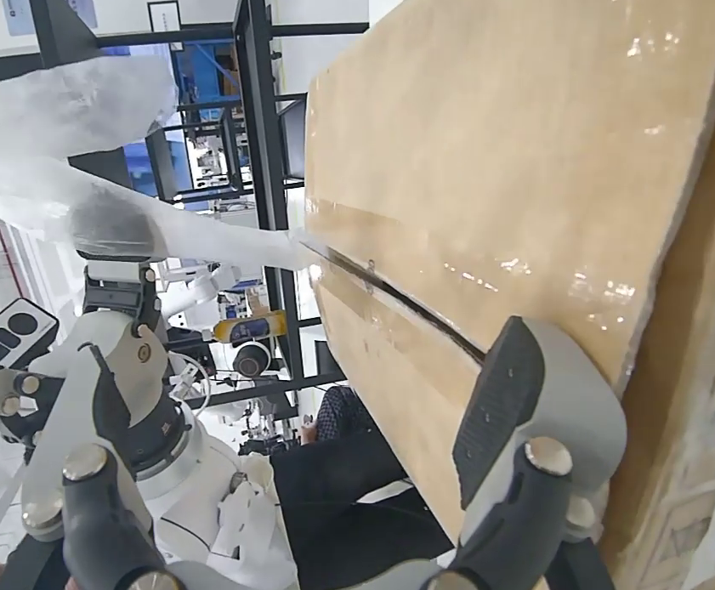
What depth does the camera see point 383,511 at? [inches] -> 30.0 inches
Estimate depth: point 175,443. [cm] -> 25.4 centimetres
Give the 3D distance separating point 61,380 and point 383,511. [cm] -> 70.4 centimetres
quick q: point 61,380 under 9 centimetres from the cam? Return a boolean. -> false
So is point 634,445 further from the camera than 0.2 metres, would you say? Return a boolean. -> false
